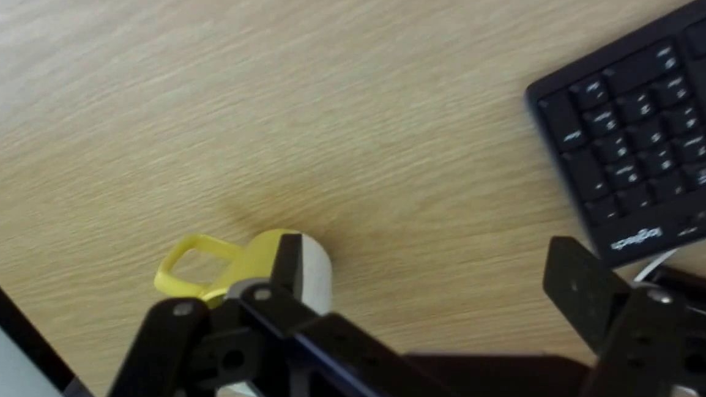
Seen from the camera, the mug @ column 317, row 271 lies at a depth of 32.2 cm.
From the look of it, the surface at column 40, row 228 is 40.3 cm from the camera.
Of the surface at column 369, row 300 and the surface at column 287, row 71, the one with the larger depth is the surface at column 369, row 300.
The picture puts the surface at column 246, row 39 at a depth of 30.2 cm.
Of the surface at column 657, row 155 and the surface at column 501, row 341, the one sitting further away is the surface at column 501, row 341.
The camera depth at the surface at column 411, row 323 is 40.4 cm.
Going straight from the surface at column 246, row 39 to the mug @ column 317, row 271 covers 16.8 cm.
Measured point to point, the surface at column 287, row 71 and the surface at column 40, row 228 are 28.1 cm apart.
